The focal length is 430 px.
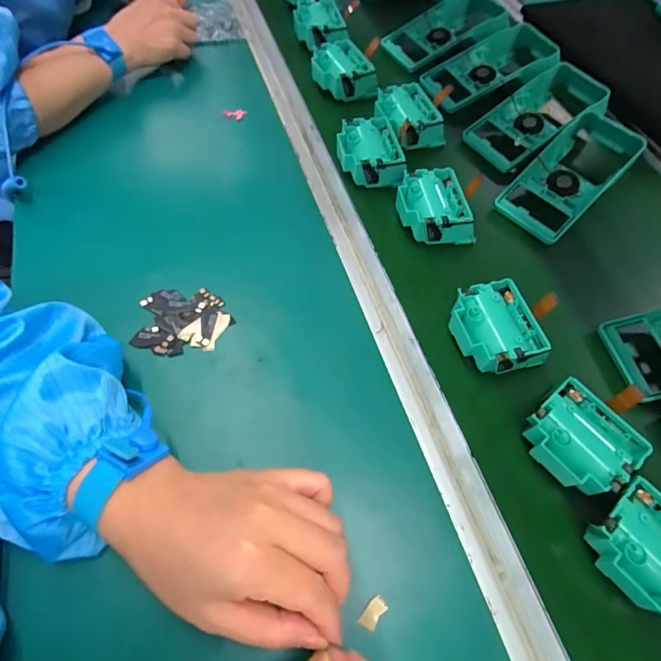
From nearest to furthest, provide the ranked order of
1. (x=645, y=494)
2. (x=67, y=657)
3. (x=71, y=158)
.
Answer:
(x=67, y=657)
(x=645, y=494)
(x=71, y=158)

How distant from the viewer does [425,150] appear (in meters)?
0.54

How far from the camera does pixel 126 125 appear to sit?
1.712 feet

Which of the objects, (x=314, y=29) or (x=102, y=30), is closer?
(x=102, y=30)

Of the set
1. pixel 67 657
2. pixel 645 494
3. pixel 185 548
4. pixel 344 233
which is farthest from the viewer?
pixel 344 233

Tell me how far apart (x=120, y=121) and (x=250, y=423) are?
1.389 ft

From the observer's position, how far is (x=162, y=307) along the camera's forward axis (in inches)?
15.02

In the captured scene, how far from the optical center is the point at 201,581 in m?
0.21

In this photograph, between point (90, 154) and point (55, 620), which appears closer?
point (55, 620)

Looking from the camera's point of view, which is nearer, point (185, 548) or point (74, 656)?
point (185, 548)

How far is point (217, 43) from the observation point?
0.61 metres

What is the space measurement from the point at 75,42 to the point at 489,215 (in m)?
0.50

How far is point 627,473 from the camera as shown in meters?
0.30

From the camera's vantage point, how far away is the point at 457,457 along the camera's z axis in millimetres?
336

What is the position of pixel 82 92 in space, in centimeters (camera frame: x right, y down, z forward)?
(-28.7, -27.5, 49.3)

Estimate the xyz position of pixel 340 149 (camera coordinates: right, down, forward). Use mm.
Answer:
(11, -205, 481)

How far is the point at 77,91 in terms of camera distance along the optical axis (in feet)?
1.60

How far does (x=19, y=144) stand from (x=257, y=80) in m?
0.29

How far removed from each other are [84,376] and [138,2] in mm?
508

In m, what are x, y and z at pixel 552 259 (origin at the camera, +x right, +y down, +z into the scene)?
(0.242, -0.077, 0.463)

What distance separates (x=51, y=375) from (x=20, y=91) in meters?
0.34

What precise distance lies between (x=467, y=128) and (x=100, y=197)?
45.4cm

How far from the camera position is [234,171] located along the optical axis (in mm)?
526
